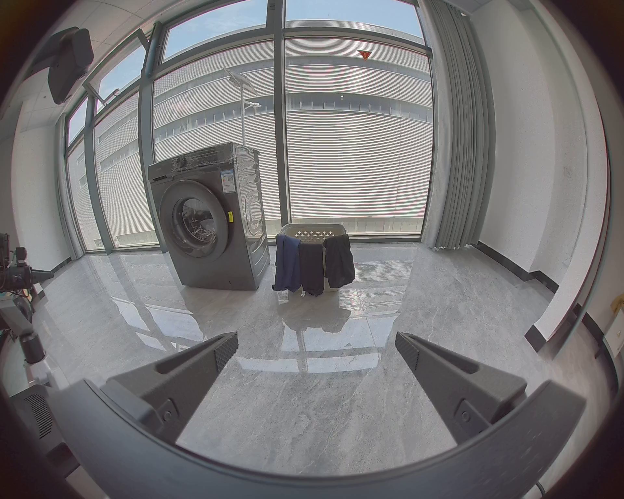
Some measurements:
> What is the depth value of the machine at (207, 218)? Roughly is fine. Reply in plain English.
The camera is 88 cm from the machine at (207, 218).
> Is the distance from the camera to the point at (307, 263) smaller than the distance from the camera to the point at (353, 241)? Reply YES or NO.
YES
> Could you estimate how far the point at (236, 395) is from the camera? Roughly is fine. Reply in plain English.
I'd say 45 cm.
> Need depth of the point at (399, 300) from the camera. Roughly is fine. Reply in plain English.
Approximately 88 cm.
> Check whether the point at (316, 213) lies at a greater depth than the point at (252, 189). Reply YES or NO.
YES
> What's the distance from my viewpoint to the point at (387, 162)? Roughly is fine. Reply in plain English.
The point at (387, 162) sits about 139 cm away.
